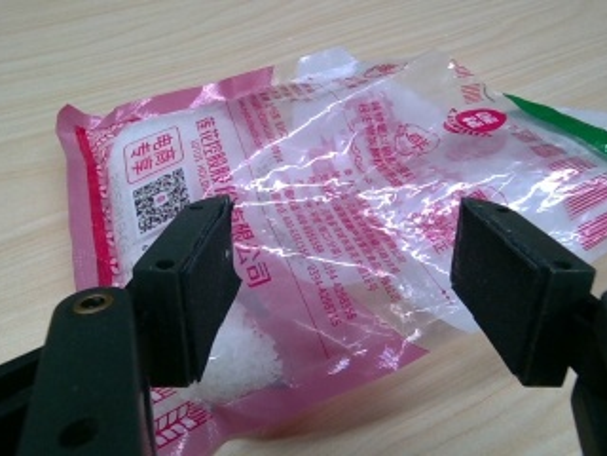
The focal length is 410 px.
Looking at this photo, is the spot at (270, 219) or the spot at (465, 268) farther from where the picture was taken? Reply in plain English. Between the spot at (465, 268) and the spot at (270, 219), the one that lies farther from the camera is the spot at (270, 219).
How far off is the spot at (344, 179) from whoever took this picture? Reply in plain English. The depth of the spot at (344, 179) is 6.2 in.
How far off is the spot at (344, 179) from the spot at (516, 162)? Reply in plain English. The vector from the spot at (516, 162) to the spot at (344, 179) has a length of 2.6 in.
Between the spot at (516, 162) and the spot at (547, 40), what's closest to the camera? Reply in plain English. Of the two, the spot at (516, 162) and the spot at (547, 40), the one nearest the camera is the spot at (516, 162).
Estimate depth: the spot at (283, 320). Reply in plain English. The distance between the lens and the spot at (283, 320) is 5.1 in.
Guess how far the spot at (496, 33) is from the lens. Reply in plain English. In this image, the depth of the spot at (496, 33) is roughly 10.5 in.
